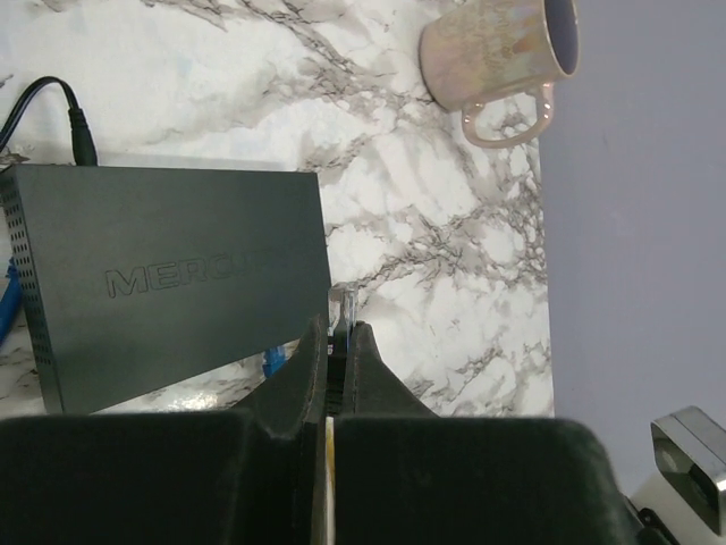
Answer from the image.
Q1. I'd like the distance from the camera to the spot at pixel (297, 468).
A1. 50 millimetres

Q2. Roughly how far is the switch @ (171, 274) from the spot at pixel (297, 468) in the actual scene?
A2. 177 millimetres

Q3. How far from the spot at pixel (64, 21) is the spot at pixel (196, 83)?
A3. 64 millimetres

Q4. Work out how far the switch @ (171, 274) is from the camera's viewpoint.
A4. 205 millimetres

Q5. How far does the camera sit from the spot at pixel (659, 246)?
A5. 564 millimetres

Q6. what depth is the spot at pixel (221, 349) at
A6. 224 millimetres

